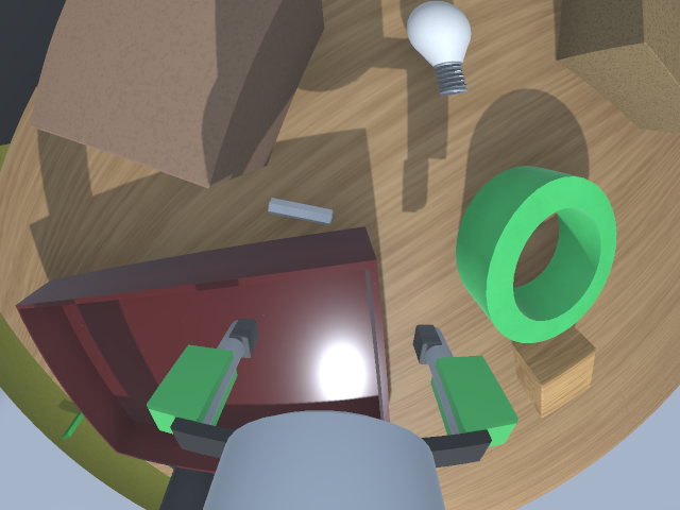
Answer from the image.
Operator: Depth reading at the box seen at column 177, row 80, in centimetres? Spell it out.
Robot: seven centimetres
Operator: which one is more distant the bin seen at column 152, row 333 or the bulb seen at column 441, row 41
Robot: the bin
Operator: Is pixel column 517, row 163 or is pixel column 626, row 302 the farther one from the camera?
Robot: pixel column 626, row 302
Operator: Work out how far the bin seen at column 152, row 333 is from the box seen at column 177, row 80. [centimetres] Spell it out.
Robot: twenty-two centimetres
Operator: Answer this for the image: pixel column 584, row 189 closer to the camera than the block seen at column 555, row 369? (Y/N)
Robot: Y
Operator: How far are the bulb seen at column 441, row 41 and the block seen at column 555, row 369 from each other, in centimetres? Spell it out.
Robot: twenty-four centimetres
